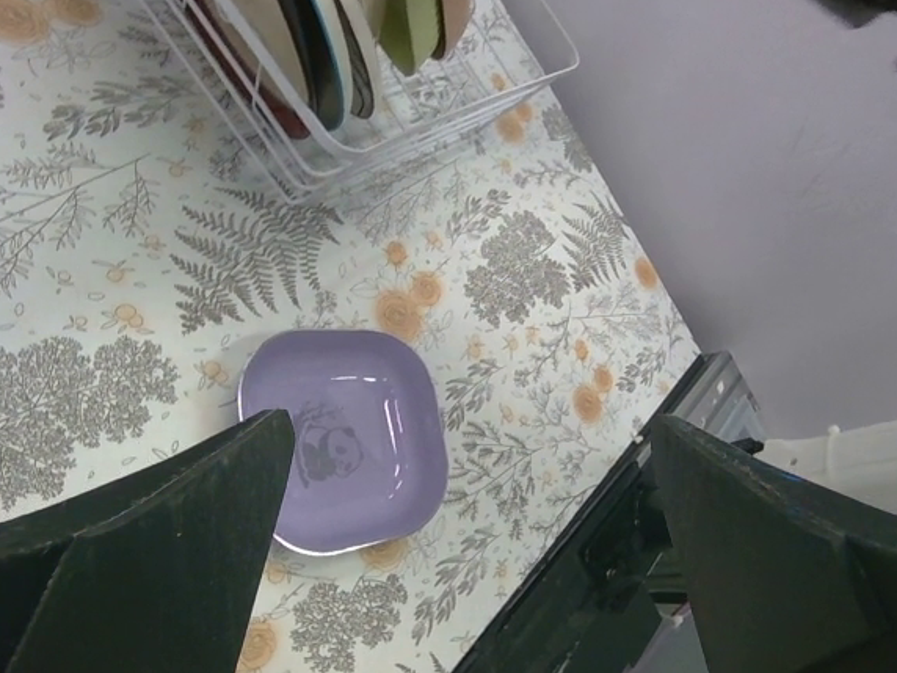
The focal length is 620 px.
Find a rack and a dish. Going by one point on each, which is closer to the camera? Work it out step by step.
Rack: pixel (496, 68), depth ≈ 67.0 cm
Dish: pixel (370, 463), depth ≈ 44.2 cm
Comparison: 44.2 < 67.0
Closer: dish
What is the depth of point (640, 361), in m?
0.683
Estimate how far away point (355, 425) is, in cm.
44.4
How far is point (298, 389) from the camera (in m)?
0.425
